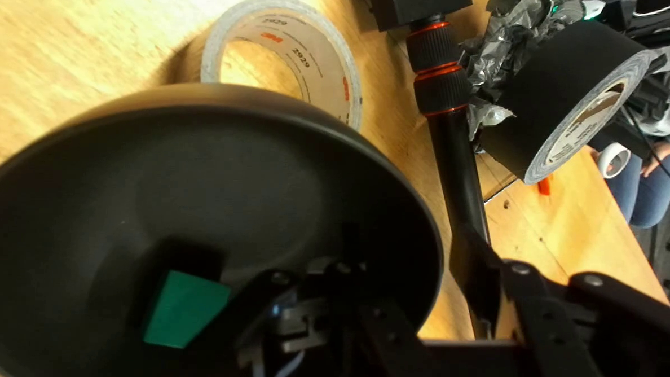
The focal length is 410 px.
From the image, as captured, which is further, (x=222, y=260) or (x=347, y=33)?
(x=347, y=33)

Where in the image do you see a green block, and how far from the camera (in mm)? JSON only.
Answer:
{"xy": [186, 310], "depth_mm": 196}

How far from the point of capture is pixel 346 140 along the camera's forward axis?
0.377 ft

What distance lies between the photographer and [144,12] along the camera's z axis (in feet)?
0.694

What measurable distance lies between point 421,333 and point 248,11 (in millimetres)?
270

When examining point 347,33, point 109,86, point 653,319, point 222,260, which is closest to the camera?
point 653,319

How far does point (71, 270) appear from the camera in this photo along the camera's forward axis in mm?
178

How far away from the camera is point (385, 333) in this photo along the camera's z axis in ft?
0.292

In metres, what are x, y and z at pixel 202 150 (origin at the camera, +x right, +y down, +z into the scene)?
(-0.059, -0.017, 0.184)

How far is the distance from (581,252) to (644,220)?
1224mm

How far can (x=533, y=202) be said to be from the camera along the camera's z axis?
0.434 metres

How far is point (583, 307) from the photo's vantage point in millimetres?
115

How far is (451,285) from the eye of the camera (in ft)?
1.170

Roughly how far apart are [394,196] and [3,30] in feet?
0.596

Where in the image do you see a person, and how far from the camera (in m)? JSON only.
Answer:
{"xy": [648, 184], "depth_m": 1.398}

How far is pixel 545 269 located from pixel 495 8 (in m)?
0.281

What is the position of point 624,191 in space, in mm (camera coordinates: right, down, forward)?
(922, 10, 1321)

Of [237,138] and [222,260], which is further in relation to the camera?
[222,260]

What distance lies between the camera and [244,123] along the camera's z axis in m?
0.173
